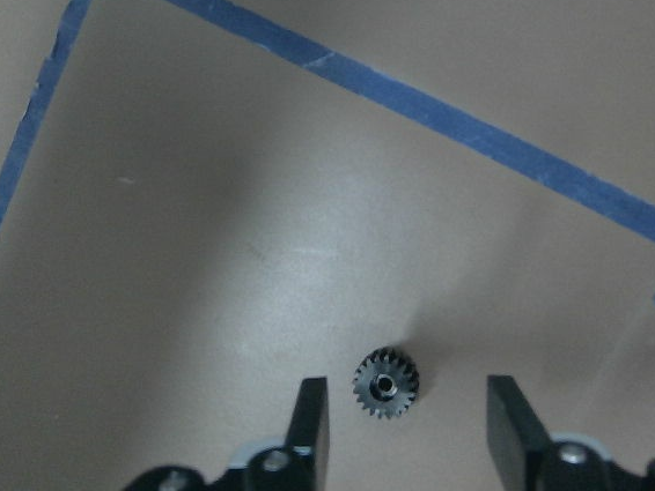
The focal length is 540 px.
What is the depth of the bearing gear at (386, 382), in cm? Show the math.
True size ≈ 2.4 cm
Edge pixels: (362, 407), (410, 359)
Size in the image = √((410 - 362)² + (407 - 359)²) = 68 px
Depth = focal length · true size / size in the image = 540 · 2.4 / 68 = 19.1 cm
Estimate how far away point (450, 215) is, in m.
0.183
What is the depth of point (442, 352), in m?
0.185
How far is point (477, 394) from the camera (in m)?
0.183
